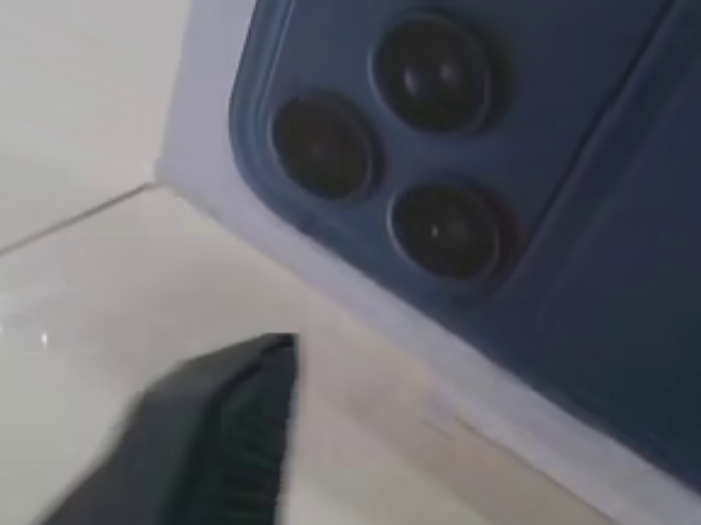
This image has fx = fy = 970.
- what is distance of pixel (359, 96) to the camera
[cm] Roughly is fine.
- 13 cm or so.
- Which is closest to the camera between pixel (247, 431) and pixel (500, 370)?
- The closer one is pixel (247, 431).
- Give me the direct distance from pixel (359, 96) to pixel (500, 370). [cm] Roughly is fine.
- Roughly 4 cm in a straight line.
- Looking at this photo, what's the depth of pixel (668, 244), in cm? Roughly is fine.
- Its depth is about 11 cm.
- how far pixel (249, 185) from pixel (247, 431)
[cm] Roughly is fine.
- Around 8 cm.
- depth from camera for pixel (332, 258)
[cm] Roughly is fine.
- Estimated at 15 cm.
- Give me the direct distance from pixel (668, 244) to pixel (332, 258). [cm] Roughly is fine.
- My estimate is 6 cm.
